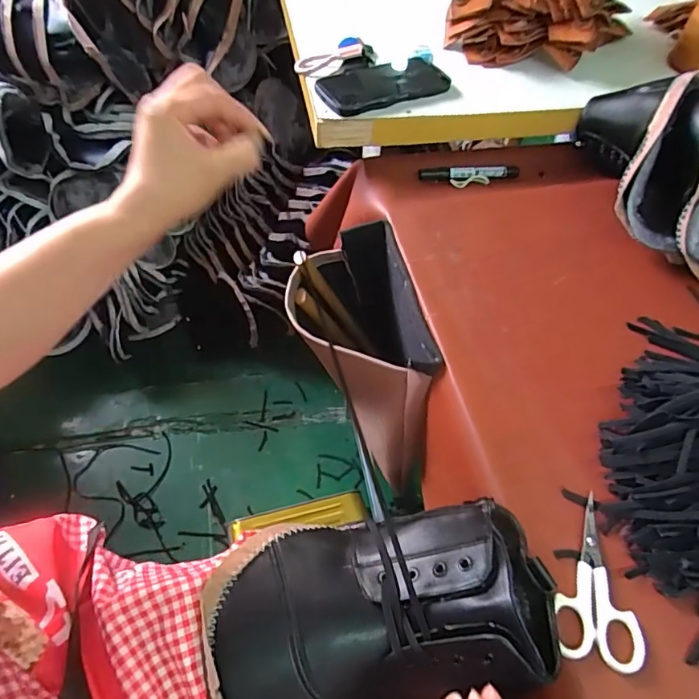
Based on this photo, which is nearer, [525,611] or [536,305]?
[525,611]

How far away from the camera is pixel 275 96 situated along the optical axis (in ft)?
3.663

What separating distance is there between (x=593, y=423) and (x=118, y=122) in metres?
1.070

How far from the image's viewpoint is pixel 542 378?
0.470 meters

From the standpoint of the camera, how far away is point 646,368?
0.464m

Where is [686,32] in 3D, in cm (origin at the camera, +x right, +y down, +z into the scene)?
(48.1, -45.3, 72.3)

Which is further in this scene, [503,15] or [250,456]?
[250,456]

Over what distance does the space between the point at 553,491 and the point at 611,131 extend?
47.2cm

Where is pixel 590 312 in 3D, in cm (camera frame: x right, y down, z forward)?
(24.5, -3.7, 51.4)

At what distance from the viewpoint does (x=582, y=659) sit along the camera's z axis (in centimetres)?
33.4

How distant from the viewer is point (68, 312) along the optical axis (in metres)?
0.372

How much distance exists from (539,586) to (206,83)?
414 mm

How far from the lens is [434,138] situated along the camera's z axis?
25.88 inches

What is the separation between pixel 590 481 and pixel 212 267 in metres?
1.006

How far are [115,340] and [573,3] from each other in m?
1.013

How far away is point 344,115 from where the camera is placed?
621 mm

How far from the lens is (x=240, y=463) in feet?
3.720

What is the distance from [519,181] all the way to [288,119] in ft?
2.260

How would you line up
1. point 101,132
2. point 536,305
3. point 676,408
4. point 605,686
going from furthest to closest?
point 101,132, point 536,305, point 676,408, point 605,686

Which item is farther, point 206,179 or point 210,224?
point 210,224

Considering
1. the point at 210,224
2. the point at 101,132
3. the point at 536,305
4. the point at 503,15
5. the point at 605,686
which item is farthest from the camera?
the point at 210,224

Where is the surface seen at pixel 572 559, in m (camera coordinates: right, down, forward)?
(0.164, 0.155, 0.373)

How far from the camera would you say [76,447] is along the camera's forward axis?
114.0 cm
